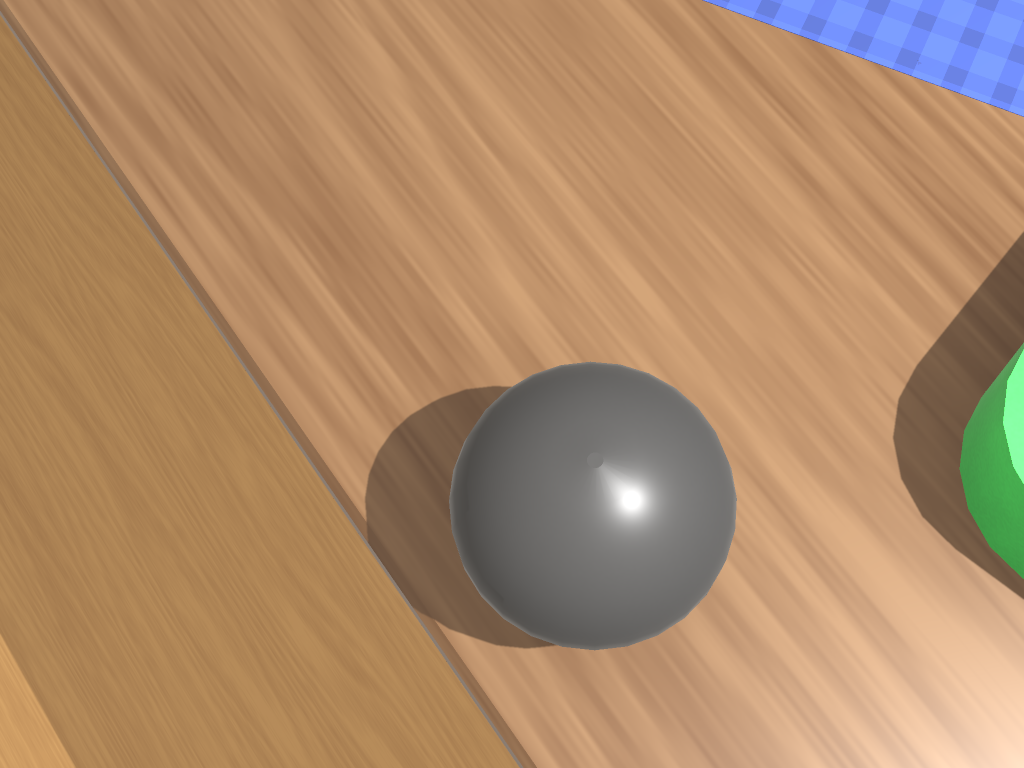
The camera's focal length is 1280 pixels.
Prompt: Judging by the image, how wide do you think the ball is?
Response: 1.9 inches.

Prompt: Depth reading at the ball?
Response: 7.9 inches.

